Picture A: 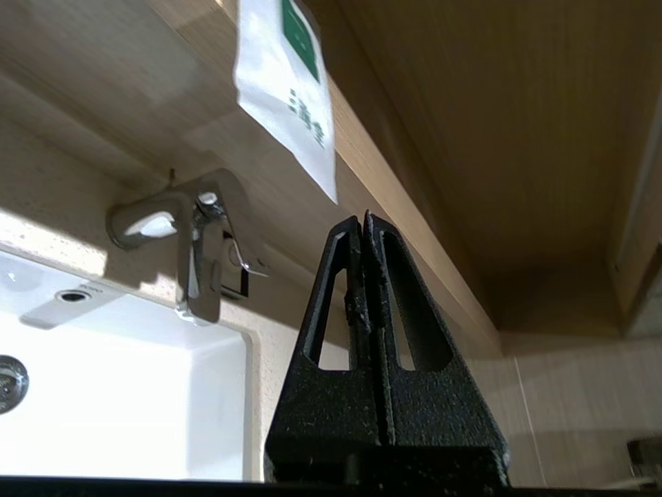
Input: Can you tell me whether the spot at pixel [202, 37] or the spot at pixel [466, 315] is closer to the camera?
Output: The spot at pixel [202, 37]
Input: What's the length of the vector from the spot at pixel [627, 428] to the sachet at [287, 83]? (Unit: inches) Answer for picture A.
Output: 30.4 in
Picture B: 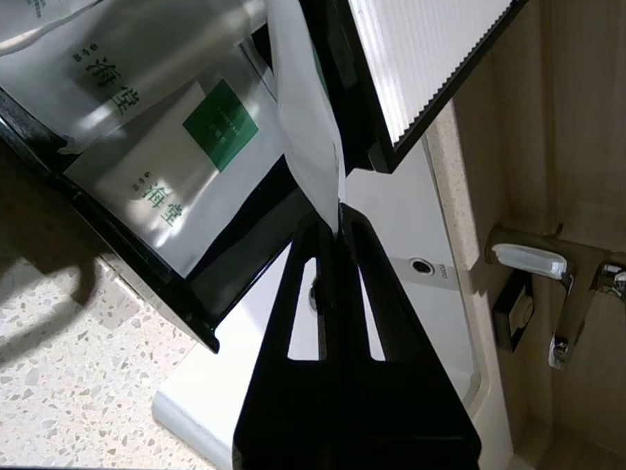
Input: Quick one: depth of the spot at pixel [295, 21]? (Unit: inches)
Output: 5.1 in
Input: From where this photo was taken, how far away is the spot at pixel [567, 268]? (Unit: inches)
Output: 18.1 in
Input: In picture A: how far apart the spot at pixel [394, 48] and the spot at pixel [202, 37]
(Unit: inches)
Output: 9.4 in
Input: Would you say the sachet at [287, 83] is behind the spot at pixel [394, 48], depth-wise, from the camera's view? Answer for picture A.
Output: No
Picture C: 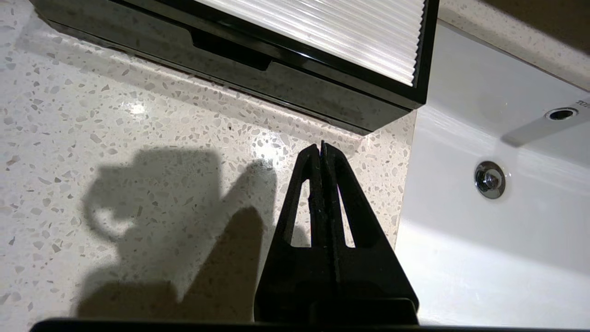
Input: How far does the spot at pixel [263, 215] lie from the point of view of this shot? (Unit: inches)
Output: 7.7 in
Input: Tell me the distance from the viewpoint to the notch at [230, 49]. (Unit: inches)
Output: 6.1 in
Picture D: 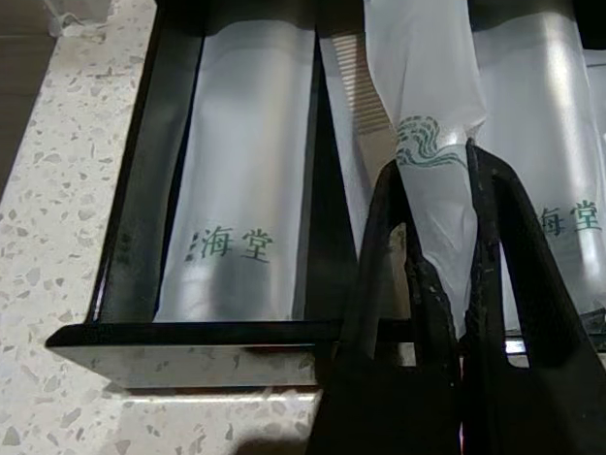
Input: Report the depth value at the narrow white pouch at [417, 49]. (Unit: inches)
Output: 6.1 in
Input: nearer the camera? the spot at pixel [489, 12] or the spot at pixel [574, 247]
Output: The spot at pixel [574, 247]
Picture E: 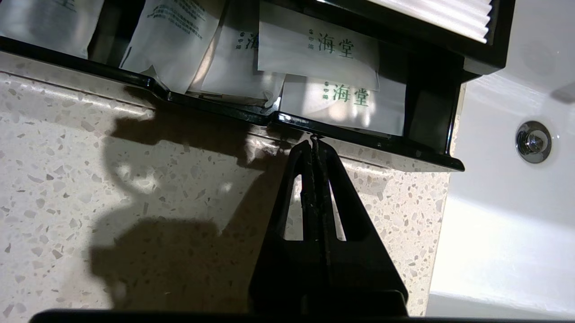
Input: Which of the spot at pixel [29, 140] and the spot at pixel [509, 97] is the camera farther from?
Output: The spot at pixel [509, 97]
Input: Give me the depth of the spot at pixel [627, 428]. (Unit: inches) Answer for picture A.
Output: 26.7 in
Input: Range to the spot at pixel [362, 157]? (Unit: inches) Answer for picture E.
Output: 6.0 in
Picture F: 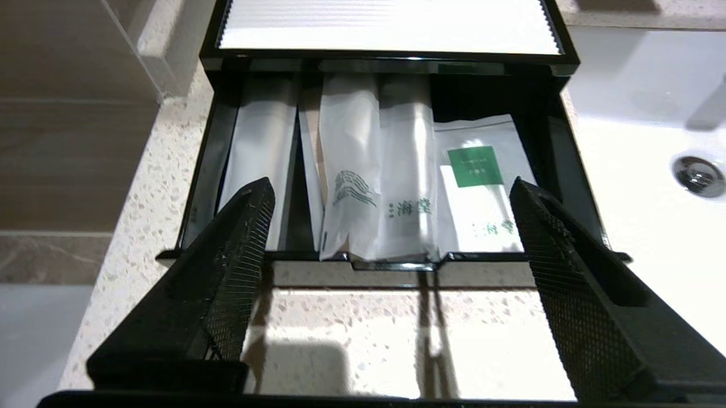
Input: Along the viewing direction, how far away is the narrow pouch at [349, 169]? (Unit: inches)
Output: 7.9 in
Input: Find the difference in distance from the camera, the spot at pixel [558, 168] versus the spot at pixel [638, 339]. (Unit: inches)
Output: 5.7 in
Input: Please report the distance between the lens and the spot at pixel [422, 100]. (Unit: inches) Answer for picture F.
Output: 9.4 in
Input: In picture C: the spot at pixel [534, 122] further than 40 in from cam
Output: No
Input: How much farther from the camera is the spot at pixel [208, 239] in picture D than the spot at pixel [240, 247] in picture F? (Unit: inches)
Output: 3.3 in
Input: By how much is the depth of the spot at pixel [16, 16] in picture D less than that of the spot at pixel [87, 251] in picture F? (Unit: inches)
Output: 9.1 in
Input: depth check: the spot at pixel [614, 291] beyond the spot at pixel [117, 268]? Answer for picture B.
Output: Yes
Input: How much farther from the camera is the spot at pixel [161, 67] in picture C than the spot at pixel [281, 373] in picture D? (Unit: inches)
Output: 1.4 in
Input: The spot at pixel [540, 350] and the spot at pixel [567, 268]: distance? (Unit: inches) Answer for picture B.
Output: 13.2 in
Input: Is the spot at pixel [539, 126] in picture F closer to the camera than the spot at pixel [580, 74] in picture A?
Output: Yes
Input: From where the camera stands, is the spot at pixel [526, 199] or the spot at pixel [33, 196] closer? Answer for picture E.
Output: The spot at pixel [33, 196]
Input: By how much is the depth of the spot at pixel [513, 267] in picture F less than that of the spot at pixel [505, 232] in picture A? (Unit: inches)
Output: 19.0 in
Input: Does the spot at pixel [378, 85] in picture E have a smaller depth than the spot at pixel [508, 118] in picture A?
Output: Yes
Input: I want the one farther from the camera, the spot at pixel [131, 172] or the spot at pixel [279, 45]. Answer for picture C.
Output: The spot at pixel [131, 172]
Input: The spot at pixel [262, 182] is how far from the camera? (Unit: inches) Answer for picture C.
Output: 7.9 in
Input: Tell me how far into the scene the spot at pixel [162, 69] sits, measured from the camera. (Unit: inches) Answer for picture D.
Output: 7.3 in
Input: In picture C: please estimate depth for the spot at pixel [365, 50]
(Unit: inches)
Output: 6.4 in
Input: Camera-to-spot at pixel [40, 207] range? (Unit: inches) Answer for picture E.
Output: 5.5 in
